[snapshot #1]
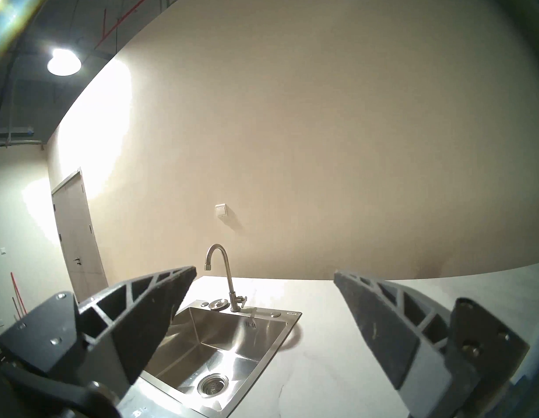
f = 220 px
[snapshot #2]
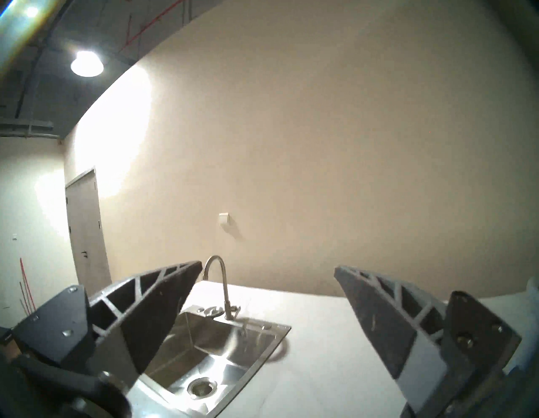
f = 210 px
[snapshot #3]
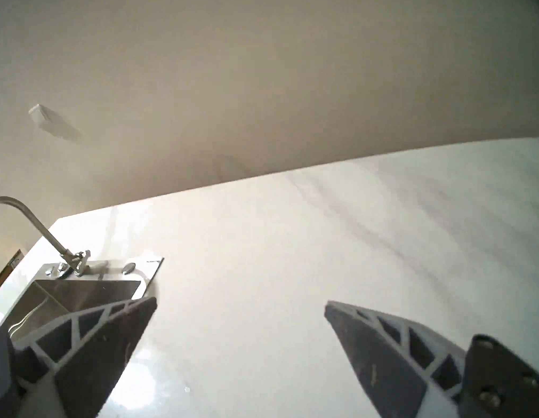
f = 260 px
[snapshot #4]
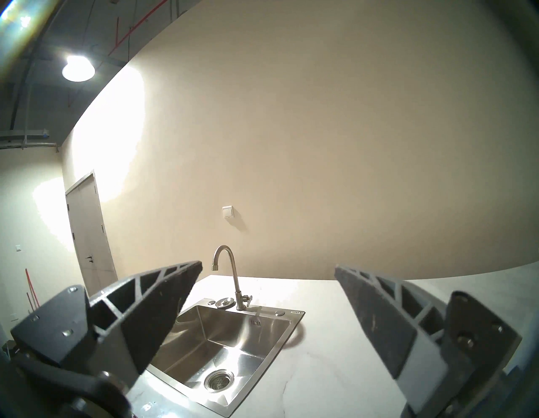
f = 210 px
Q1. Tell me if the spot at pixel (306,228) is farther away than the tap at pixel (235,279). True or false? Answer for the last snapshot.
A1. True.

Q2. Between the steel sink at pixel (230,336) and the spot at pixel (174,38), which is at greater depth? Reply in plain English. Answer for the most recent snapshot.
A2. Between the steel sink at pixel (230,336) and the spot at pixel (174,38), the object deeper in the scene is the spot at pixel (174,38).

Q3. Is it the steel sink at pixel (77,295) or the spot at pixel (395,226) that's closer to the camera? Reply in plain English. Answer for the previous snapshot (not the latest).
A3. Between the steel sink at pixel (77,295) and the spot at pixel (395,226), the one that comes first in depth is the spot at pixel (395,226).

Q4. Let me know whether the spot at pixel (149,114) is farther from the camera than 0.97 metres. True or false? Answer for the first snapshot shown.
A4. True.

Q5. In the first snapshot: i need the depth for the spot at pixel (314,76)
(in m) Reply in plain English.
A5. In camera coordinates, the spot at pixel (314,76) has a depth of 1.048 metres.

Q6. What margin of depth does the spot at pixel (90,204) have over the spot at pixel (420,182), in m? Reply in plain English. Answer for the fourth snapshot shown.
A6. The spot at pixel (90,204) sits deeper in the scene than the spot at pixel (420,182), by 1.447 metres.

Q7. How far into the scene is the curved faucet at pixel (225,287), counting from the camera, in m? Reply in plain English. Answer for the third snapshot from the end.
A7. The curved faucet at pixel (225,287) is at a depth of 0.819 metres.

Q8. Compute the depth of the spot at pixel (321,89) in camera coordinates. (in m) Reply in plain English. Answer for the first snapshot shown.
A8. Along the camera's viewing axis, the spot at pixel (321,89) is 1.049 metres out.

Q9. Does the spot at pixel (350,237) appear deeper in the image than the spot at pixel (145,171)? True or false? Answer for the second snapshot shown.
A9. False.

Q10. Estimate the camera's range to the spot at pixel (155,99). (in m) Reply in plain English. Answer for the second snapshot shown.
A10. Measured from the camera, the spot at pixel (155,99) is 1.639 metres away.

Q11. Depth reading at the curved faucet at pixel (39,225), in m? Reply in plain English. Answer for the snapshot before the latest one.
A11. The range from the camera to the curved faucet at pixel (39,225) is 0.508 metres.

